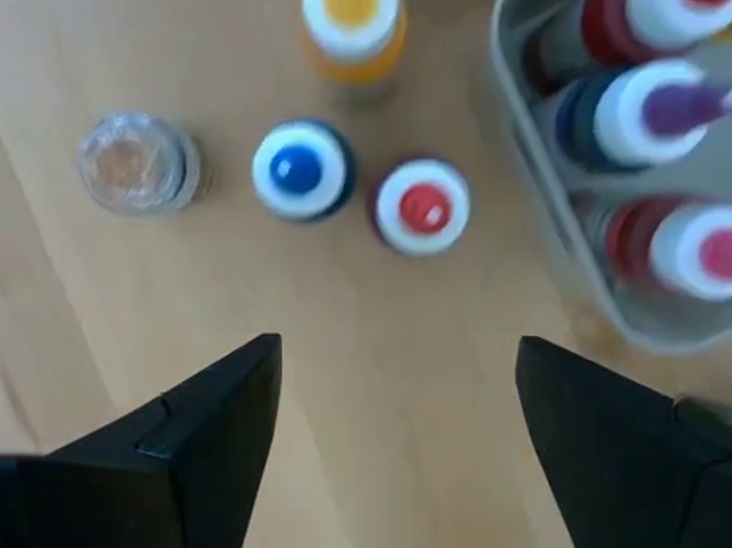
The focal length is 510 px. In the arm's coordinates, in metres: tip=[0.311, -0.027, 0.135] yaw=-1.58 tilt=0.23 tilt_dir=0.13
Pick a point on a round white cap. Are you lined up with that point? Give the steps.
Round white cap: pixel (425, 238)
Going straight down, the gripper lands at: (381, 271)
Error right in the picture ≈ 0.011 m
Error up in the picture ≈ 0.022 m
Picture right, in the arm's axes = (cos(yaw), sin(yaw)) = (cos(-1.58), sin(-1.58)) = (-0.009, -1.000)
Picture up, in the arm's axes = (-sin(yaw), cos(yaw)) = (1.000, -0.009)
Move = error right · picture right + error up · picture up = 0.011 · (-0.009, -1.000) + 0.022 · (1.000, -0.009) = (0.022, -0.011) m
Target = tip + move = (0.311, -0.027) + (0.022, -0.011) = (0.333, -0.038) m
Distance to move = √(0.022² + (-0.011)²) = 0.025 m
Lined up (within 0.02 m)? 0.025 ≥ 0.02, so no
